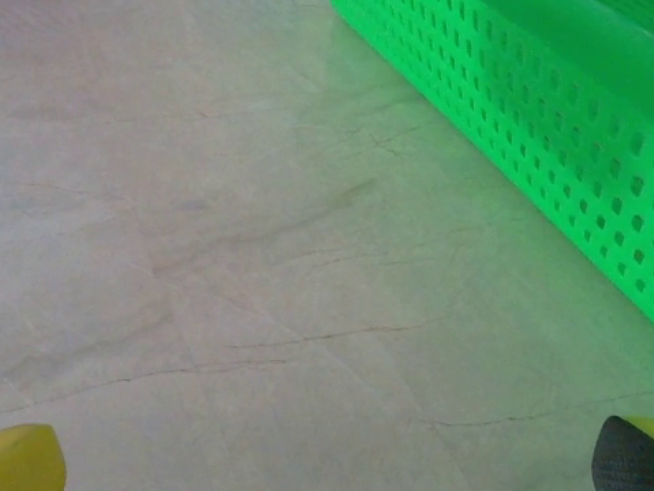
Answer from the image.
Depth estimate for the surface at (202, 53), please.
The depth is 29.5 cm.
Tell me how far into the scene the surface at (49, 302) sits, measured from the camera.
It's 19.7 cm away.
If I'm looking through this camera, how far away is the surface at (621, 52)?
Somewhere near 11.5 cm.
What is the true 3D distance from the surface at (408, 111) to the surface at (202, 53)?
Roughly 12.4 cm in a straight line.
